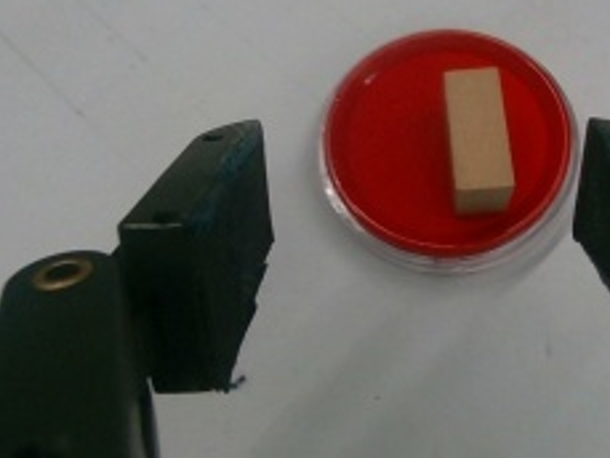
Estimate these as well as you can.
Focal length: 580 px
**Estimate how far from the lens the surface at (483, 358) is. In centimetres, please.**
16.5 cm

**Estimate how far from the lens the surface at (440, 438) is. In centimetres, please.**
16.1 cm

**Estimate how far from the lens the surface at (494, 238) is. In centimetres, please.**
16.0 cm

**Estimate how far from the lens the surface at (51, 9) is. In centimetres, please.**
23.8 cm

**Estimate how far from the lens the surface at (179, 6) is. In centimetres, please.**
22.6 cm

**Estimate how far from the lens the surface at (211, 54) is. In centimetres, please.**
21.7 cm

